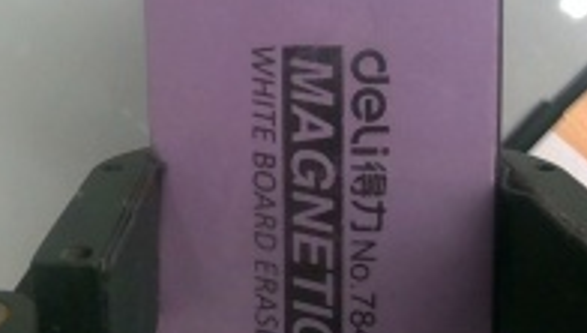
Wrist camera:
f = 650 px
**Question:** Would you say pixel <49, 73> sits under 25 cm away from the camera? Answer in JSON.
**Answer:** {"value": true}

**Question:** Would you say pixel <76, 145> sits under 29 cm away from the camera? Answer in JSON.
**Answer:** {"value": true}

**Question:** Would you say pixel <369, 244> sits under 7 cm away from the camera? Answer in JSON.
**Answer:** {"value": false}

